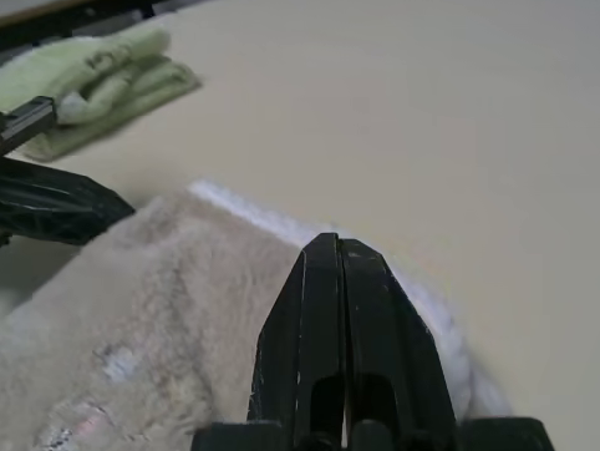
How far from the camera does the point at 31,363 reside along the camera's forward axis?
0.157 m

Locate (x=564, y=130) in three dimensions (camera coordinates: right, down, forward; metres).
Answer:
(0.171, -0.062, 0.318)

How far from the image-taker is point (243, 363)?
0.152 m

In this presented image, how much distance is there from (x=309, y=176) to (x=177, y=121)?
0.499ft

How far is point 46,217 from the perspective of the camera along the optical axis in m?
0.220

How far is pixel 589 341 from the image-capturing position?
185mm

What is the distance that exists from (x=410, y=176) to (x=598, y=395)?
0.512 ft

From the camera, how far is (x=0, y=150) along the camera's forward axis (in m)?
0.235

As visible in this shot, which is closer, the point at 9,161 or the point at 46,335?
the point at 46,335

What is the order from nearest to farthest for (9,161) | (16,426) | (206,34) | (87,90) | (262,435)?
(262,435) < (16,426) < (9,161) < (87,90) < (206,34)

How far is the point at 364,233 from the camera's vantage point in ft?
0.827

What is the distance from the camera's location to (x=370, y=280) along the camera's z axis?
0.101m

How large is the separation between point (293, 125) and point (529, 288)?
21.4cm

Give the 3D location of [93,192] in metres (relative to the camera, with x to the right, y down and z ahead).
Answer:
(-0.100, -0.016, 0.233)

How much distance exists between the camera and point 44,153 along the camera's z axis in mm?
369

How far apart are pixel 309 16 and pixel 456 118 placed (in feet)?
1.188

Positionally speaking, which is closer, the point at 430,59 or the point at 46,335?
the point at 46,335

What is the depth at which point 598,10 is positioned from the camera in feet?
1.686

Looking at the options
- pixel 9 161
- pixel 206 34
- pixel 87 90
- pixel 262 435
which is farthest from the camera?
pixel 206 34

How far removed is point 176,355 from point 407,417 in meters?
0.100

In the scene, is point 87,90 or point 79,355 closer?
point 79,355

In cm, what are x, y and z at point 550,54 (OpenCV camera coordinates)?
(22.1, -15.1, 43.1)

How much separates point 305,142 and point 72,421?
243mm
